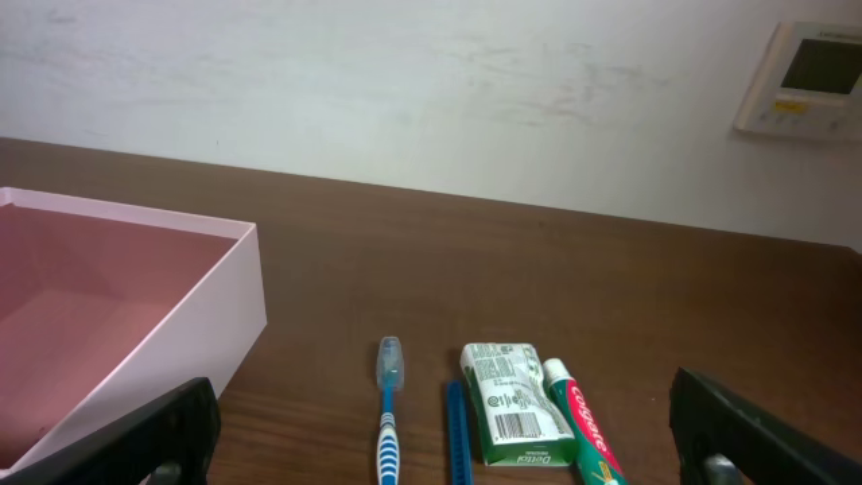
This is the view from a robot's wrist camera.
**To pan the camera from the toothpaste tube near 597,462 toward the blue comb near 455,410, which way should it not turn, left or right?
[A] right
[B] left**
[A]

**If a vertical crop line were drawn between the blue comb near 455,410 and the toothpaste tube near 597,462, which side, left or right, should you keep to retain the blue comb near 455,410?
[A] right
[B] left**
[B]

